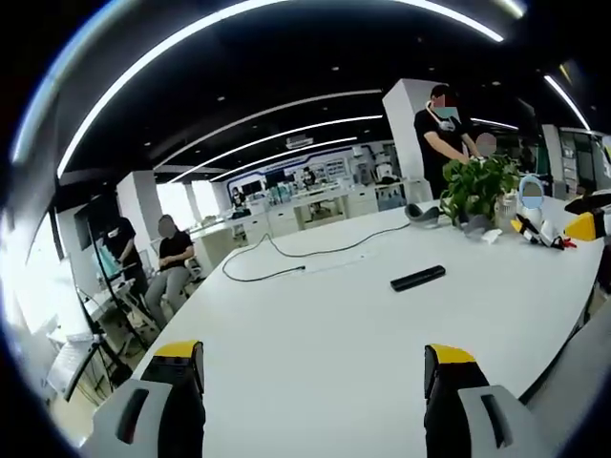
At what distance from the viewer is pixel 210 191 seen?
5.035 meters

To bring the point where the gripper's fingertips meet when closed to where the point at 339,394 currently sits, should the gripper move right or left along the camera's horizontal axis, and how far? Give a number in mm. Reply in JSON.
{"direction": "right", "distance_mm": 37}

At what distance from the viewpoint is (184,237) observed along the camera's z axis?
1.914 metres

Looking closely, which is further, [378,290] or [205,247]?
[205,247]

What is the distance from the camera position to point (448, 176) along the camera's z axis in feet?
2.159

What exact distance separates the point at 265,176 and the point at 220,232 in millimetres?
2474

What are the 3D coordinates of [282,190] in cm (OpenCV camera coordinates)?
(-82.4, -131.5, 481.1)

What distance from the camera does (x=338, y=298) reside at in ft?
1.564

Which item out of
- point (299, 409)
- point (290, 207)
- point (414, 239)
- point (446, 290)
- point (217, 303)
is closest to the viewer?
point (299, 409)

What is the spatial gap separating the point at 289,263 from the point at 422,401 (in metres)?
0.660

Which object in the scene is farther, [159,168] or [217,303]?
[159,168]

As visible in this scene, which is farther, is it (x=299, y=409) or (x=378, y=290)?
(x=378, y=290)

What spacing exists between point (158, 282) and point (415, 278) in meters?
2.154

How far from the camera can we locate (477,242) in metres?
0.499

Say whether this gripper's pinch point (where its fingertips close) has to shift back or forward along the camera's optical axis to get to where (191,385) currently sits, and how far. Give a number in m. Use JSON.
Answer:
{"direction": "back", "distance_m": 0.066}

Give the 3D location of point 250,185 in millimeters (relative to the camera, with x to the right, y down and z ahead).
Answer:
(-1741, -1559, 5059)

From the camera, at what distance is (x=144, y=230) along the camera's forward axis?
2.796m

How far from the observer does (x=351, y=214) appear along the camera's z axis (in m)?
2.790

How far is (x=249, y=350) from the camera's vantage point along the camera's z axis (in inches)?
14.23

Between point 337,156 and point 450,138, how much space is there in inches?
164.65

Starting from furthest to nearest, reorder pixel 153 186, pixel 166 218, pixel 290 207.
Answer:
pixel 153 186, pixel 290 207, pixel 166 218

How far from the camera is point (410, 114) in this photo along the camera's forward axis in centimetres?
202.7

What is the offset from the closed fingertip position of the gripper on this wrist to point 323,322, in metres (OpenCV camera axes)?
(0.019, 0.116, 0.281)

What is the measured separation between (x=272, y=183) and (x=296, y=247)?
14.908 ft

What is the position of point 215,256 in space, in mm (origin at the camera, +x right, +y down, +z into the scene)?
(-1630, 203, 2994)

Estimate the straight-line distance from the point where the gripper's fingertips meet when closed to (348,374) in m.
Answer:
0.213

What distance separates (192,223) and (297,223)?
3.419 meters
